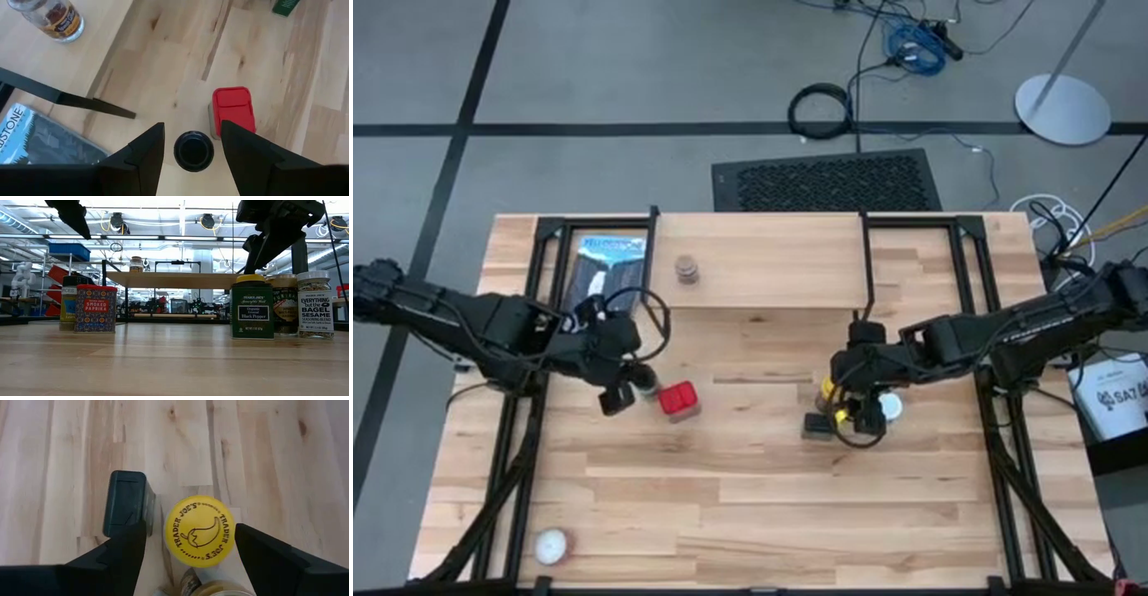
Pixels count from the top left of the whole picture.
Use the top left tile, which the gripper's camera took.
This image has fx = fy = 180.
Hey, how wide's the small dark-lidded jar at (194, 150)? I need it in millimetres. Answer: 44 mm
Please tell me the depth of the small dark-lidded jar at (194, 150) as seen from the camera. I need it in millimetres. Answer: 190 mm
